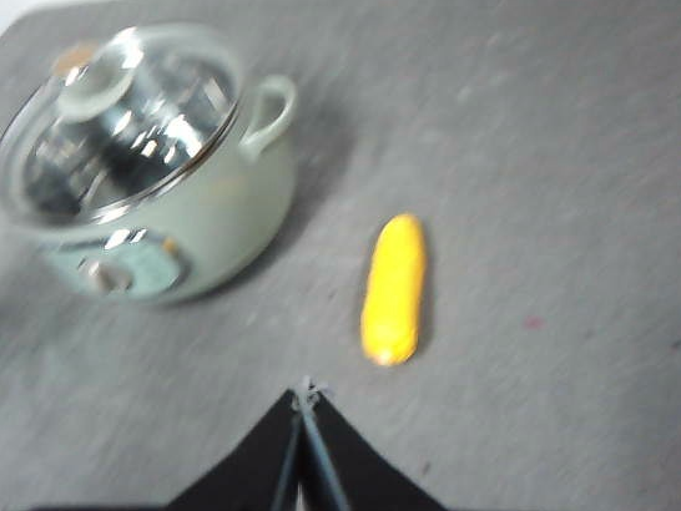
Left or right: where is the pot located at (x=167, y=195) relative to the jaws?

Left

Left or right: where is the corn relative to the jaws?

Right

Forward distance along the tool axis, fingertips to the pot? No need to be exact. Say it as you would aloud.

Twenty-nine centimetres

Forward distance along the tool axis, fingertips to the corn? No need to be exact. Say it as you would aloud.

Twenty-eight centimetres

